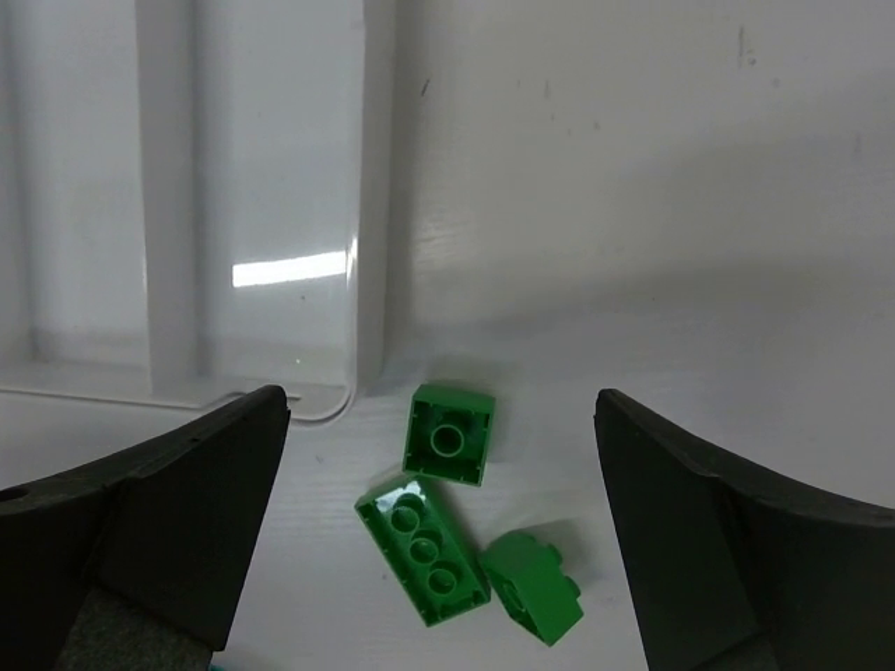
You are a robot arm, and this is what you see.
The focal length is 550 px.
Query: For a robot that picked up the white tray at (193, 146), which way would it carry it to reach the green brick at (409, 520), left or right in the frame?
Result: right
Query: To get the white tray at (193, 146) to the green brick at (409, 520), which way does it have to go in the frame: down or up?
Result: down
